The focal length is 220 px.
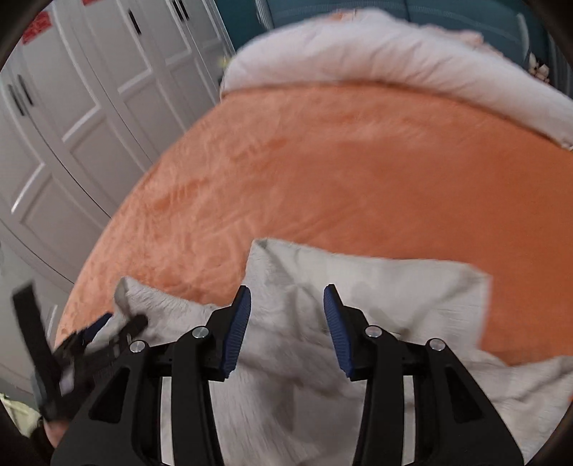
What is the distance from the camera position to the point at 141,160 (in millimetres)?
961

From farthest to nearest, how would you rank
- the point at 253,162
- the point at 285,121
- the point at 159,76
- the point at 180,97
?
the point at 180,97 > the point at 159,76 > the point at 285,121 > the point at 253,162

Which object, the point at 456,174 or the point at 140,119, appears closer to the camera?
the point at 456,174

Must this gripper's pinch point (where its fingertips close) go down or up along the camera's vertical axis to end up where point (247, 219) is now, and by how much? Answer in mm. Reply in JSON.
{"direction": "up", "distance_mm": 56}

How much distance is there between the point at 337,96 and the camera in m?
0.49

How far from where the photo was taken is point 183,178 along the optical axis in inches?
16.22

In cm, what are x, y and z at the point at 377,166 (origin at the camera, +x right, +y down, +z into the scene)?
(13.2, -10.0, 29.7)

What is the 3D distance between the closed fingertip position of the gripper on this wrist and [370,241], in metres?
0.14

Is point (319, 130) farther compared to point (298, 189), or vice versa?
point (319, 130)

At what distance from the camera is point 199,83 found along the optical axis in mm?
1172

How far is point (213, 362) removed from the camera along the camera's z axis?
0.201 feet

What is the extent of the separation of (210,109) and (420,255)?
1607 millimetres

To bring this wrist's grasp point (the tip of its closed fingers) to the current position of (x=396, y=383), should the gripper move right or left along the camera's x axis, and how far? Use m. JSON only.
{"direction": "right", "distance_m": 0.031}

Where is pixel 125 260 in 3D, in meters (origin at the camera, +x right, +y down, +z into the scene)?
(-0.287, 0.047, 0.312)

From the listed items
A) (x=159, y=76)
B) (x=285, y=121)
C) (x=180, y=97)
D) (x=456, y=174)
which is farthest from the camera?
(x=180, y=97)

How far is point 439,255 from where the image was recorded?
197mm

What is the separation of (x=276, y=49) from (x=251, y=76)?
0.453 feet

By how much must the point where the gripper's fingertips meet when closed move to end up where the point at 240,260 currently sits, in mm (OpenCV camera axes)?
(-57, -5, 130)

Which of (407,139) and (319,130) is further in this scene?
(319,130)

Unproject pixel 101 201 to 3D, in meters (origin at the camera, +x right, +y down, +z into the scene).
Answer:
(-0.903, -0.156, 0.787)

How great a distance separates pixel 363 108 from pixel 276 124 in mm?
203

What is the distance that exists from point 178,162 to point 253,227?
32.7cm

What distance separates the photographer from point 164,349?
0.218ft

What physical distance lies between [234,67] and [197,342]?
87.5cm

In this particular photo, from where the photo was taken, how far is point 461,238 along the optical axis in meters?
0.20

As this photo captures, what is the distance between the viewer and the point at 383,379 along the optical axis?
1.99 inches

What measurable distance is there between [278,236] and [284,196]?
0.218 ft
